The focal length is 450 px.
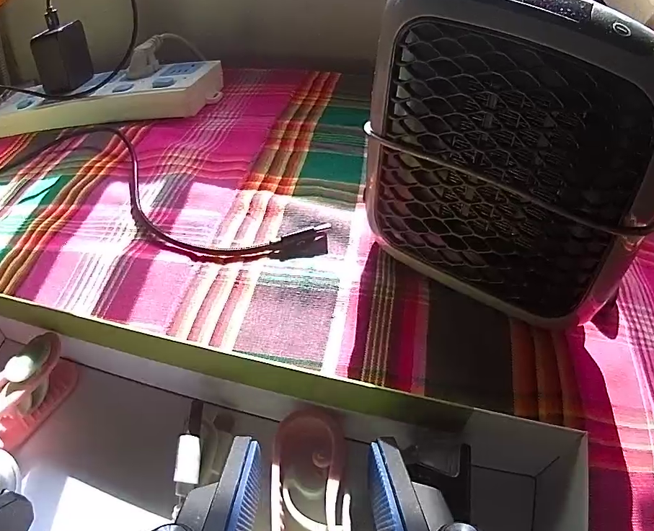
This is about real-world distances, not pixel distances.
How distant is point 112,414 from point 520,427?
0.468 ft

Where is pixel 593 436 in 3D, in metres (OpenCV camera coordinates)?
(0.107, 0.063, 0.143)

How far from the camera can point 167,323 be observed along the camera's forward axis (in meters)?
0.180

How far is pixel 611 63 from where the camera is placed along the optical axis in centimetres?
10.4

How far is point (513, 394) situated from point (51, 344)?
181mm

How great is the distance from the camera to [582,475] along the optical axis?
100 mm

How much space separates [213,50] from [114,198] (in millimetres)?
306

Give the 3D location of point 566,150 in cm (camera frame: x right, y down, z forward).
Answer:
(7.8, -4.0, 12.7)

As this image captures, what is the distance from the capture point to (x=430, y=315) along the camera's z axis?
0.607 feet

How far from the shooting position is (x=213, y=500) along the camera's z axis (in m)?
0.083

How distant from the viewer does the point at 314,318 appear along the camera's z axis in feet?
0.603

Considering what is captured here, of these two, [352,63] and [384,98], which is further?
[352,63]

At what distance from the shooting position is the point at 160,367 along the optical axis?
0.142 m

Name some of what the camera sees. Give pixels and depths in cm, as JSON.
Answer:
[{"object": "green-rimmed white box", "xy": [184, 346], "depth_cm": 13.1}, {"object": "pink hook holder", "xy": [305, 436], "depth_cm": 12.6}, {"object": "grey heater fan", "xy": [523, 145], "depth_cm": 13.6}]

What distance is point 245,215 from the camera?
23.5cm

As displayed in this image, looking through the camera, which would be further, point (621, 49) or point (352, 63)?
point (352, 63)

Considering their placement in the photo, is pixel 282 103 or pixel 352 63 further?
pixel 352 63

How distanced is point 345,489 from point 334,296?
0.299ft
